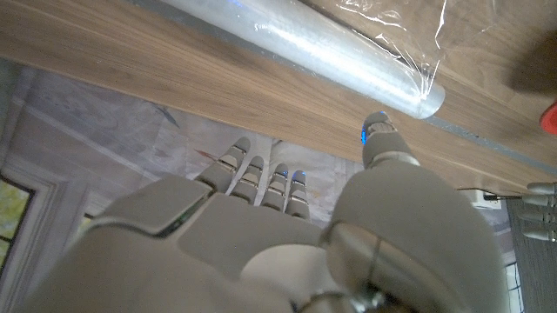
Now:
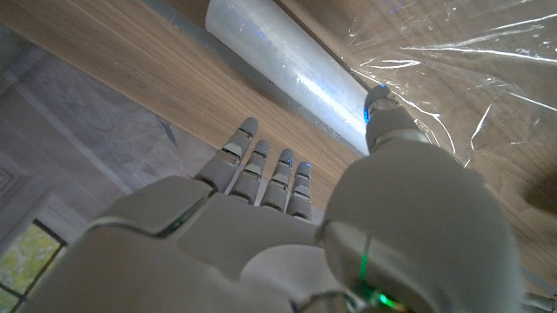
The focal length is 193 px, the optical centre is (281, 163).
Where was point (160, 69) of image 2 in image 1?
[139, 55]
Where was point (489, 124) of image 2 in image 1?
[453, 17]
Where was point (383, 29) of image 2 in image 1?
out of view
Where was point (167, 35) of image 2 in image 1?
[133, 17]
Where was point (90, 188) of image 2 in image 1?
[118, 180]
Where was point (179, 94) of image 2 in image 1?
[164, 75]
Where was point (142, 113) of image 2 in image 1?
[138, 104]
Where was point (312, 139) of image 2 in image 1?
[296, 84]
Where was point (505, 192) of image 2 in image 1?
[488, 85]
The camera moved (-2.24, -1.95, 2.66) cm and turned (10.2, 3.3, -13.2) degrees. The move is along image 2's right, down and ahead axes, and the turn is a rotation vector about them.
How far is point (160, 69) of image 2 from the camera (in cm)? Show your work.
In image 1: (139, 55)
Lens distortion: small, but non-square pixels can throw off triangulation
Depth ≈ 27.4 cm
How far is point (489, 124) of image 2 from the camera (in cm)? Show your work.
In image 1: (453, 17)
Lens distortion: small, but non-square pixels can throw off triangulation
Depth ≈ 17.7 cm
